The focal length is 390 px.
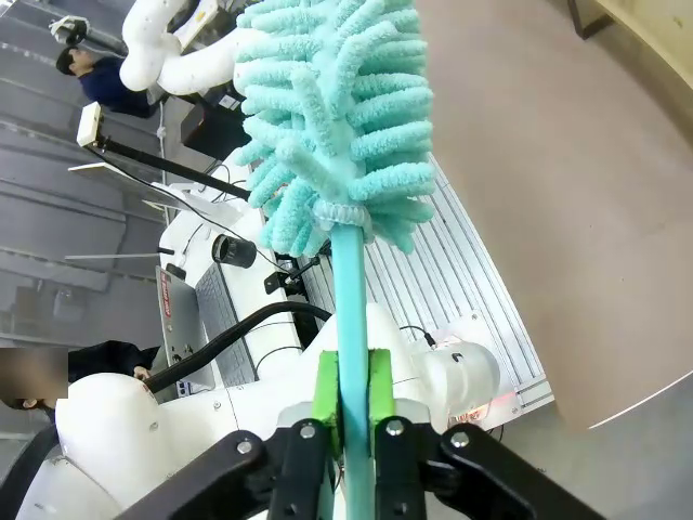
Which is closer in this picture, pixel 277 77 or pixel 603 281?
pixel 277 77

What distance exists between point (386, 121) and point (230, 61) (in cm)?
91.5

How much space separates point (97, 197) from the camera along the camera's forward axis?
3339mm

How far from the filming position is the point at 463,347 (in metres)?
0.732

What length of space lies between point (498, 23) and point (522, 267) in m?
0.538

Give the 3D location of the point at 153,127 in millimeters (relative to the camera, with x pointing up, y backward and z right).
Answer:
(1569, -3824, -2152)

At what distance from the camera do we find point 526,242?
614mm

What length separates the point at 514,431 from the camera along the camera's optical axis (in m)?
1.308

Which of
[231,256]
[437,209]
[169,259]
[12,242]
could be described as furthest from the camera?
[12,242]

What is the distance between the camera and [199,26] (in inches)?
76.08

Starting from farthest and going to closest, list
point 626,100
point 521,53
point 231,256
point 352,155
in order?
point 231,256 → point 521,53 → point 626,100 → point 352,155

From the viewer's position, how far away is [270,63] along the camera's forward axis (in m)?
0.113

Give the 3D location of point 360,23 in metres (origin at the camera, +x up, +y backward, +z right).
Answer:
(0.077, -0.107, 0.004)

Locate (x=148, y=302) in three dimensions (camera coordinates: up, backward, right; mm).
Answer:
(-311, -3215, -1771)

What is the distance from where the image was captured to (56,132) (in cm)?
310.0

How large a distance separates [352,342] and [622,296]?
56.8 centimetres

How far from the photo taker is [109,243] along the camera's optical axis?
330.6 cm

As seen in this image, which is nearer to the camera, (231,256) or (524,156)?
(524,156)

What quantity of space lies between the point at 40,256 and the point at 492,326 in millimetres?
3585

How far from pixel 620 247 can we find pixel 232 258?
36.59 inches

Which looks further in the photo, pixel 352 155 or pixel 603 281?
pixel 603 281

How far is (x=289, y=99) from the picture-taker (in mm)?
110

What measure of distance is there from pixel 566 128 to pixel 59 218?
389.8 centimetres
